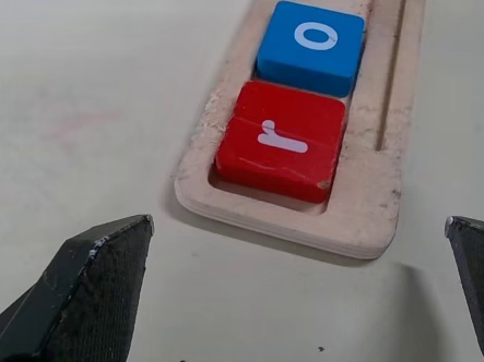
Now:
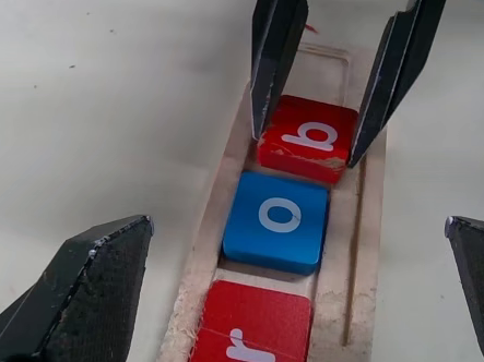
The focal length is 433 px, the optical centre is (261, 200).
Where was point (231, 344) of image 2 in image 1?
[262, 132]
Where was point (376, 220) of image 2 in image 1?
[413, 53]
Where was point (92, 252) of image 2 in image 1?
on the gripper
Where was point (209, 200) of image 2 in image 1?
[244, 26]
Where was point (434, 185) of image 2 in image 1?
[474, 35]
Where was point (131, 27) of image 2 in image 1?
out of view
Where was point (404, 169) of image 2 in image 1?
[444, 19]
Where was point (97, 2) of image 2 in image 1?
out of view
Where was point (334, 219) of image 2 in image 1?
[371, 49]
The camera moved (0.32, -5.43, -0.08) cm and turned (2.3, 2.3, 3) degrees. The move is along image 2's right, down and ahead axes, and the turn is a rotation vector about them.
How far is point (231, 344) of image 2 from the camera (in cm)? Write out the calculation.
Same point in image 1: (262, 132)
Lens distortion: small
Corrected for the turn = (262, 132) rotated by (-2.3, -2.3, -3) degrees = (242, 150)
Disparity in y = 150 - 344 = -194 px
Pixels from centre = 150 - 200 = -50 px
Depth = (focal length * move down - pixels from centre * move ahead) / disparity = (433 * (-5.43) - (-50) * (-0.08)) / (-194) = (-2351.19 - 4) / (-194) = -2355.19 / (-194) = 12.1 cm
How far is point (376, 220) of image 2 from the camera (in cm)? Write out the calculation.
Same point in image 1: (413, 53)
Lens distortion: small
Corrected for the turn = (413, 53) rotated by (-2.3, -2.3, -3) degrees = (385, 67)
Disparity in y = 67 - 220 = -153 px
Pixels from centre = 67 - 200 = -133 px
Depth = (focal length * move down - pixels from centre * move ahead) / disparity = (433 * (-5.43) - (-133) * (-0.08)) / (-153) = (-2351.19 - 10.64) / (-153) = -2361.83 / (-153) = 15.4 cm
